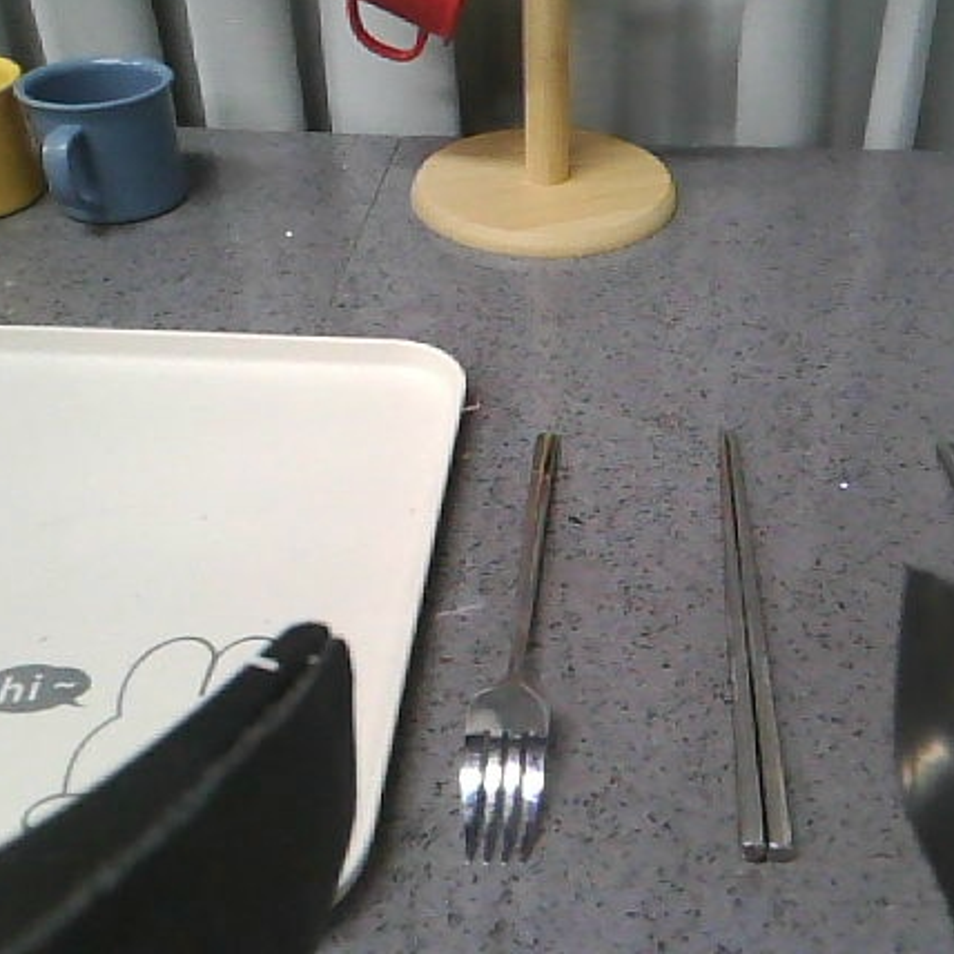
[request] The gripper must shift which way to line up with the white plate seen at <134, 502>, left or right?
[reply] left
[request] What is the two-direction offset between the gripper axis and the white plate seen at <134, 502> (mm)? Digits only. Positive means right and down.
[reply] [-177, 106]
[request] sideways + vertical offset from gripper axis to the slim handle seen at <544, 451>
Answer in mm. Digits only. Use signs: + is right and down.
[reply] [-31, 102]
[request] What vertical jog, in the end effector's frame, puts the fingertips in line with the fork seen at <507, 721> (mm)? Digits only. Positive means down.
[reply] 126
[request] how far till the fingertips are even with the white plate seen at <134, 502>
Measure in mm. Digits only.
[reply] 261
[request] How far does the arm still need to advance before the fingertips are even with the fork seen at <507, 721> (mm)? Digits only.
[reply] 163
